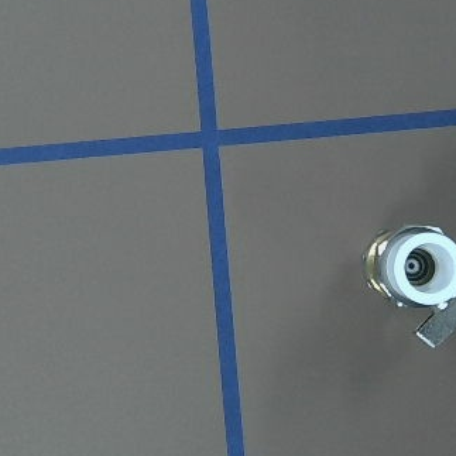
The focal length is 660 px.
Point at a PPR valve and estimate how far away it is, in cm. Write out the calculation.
Location: (415, 264)
Edge pixels: (396, 304), (455, 244)
Apparent span = sqrt((455 - 396)^2 + (304 - 244)^2) = 84 px
True span ≈ 4.1 cm
Depth = focal length * true span / apparent span = 660 * 4.1 / 84 = 32.2 cm
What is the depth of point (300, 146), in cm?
39.8
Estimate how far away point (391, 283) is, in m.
0.308
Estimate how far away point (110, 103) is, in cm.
39.8
